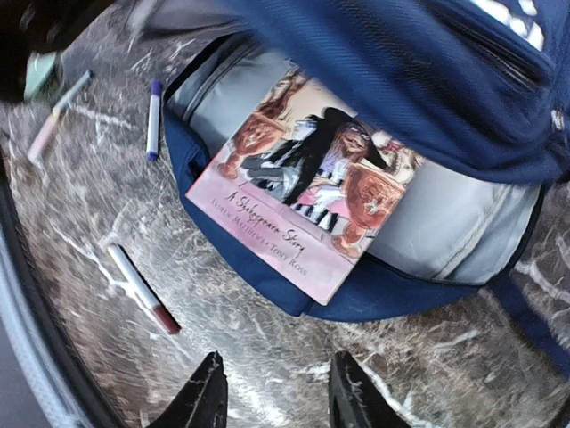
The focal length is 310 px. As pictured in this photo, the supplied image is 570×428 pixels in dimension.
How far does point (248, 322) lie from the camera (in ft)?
0.83

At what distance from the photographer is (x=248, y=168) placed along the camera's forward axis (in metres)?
0.21

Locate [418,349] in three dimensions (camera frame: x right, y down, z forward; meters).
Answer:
(0.116, 0.111, 0.215)

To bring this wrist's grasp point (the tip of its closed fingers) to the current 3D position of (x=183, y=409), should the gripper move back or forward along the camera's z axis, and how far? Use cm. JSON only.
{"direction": "back", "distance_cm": 3.2}

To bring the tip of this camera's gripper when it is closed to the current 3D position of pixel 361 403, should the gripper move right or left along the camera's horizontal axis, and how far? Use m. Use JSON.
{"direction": "right", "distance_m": 0.021}

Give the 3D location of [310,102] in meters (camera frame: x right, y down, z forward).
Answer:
(0.025, -0.082, 0.214)

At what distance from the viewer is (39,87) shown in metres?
0.38

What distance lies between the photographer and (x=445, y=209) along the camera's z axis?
22.0 centimetres

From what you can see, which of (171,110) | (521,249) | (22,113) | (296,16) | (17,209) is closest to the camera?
(296,16)

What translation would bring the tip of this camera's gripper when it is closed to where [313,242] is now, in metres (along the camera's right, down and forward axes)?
(0.021, -0.035, 0.086)

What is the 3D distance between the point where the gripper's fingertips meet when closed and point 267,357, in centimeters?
16.3

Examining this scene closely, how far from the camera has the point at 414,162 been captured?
17.6 centimetres

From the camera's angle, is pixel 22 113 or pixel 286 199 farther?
pixel 22 113

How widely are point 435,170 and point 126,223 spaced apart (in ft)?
1.03

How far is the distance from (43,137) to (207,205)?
403 millimetres

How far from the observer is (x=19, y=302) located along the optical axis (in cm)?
32.0

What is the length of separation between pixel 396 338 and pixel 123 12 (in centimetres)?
70.6

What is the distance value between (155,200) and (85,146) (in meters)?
0.17

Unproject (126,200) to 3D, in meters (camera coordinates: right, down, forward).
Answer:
(-0.173, -0.016, 0.321)

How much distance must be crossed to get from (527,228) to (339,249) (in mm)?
157

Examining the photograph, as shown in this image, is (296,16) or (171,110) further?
(171,110)

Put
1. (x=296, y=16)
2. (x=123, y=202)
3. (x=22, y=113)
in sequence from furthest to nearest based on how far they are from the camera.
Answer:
(x=22, y=113), (x=123, y=202), (x=296, y=16)

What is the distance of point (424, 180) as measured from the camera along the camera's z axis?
23.1 cm

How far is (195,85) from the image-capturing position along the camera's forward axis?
0.27 metres

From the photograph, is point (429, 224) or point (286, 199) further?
point (429, 224)

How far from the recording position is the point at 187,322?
10.40 inches

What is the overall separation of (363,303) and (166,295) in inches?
7.24
